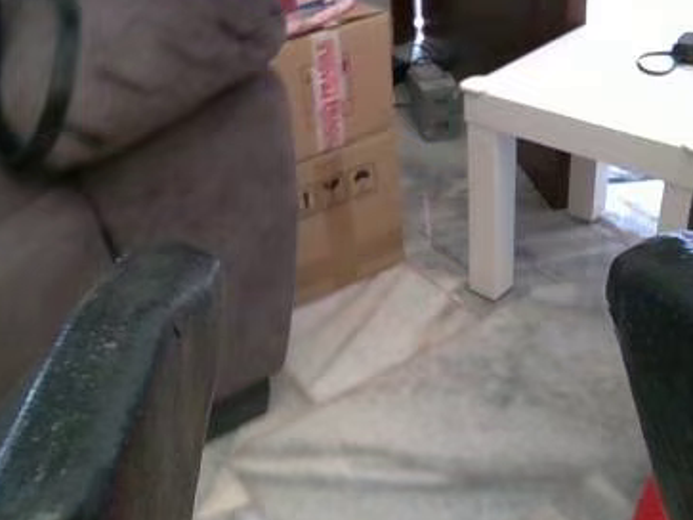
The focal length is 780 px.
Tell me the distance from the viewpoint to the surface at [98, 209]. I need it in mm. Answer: 724 mm.
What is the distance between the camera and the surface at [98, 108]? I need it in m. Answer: 0.649 m.
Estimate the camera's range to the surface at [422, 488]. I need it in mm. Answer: 885 mm.
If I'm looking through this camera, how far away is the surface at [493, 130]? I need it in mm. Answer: 962 mm.
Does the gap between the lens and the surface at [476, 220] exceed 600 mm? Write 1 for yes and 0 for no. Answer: 1
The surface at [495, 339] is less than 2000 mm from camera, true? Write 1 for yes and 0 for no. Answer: 1
